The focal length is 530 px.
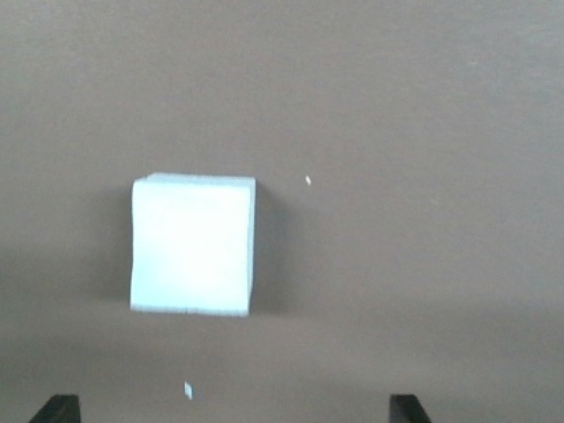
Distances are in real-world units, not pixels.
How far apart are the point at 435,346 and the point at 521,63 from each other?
0.17 m

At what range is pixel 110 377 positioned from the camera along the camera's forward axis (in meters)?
0.32

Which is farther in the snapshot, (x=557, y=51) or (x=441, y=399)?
(x=441, y=399)

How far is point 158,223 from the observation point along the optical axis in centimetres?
25.3

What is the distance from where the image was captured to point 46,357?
320mm

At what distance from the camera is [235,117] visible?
0.996ft

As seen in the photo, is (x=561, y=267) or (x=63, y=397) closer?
(x=63, y=397)

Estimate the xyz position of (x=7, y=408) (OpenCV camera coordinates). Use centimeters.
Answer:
(-17.6, 12.7, 32.4)

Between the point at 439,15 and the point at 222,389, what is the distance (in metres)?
0.26

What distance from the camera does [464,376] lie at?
1.085 ft

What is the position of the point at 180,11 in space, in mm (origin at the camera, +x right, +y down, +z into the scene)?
(-57, -112, 294)

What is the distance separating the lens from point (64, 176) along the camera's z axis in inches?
12.01

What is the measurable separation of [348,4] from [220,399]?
0.25 metres

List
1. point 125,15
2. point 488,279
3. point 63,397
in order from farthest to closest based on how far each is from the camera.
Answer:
point 488,279 → point 125,15 → point 63,397

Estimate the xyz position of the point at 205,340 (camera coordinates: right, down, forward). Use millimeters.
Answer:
(-47, 80, 322)

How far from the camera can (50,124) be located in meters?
0.30

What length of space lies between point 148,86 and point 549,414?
1.050 ft

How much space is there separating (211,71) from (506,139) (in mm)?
174

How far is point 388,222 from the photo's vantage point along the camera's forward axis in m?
0.32

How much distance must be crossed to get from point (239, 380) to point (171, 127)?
0.527 feet

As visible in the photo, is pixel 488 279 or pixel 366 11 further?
pixel 488 279

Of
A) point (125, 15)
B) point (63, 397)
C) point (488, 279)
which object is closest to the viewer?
point (63, 397)

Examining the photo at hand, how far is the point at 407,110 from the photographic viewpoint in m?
0.31
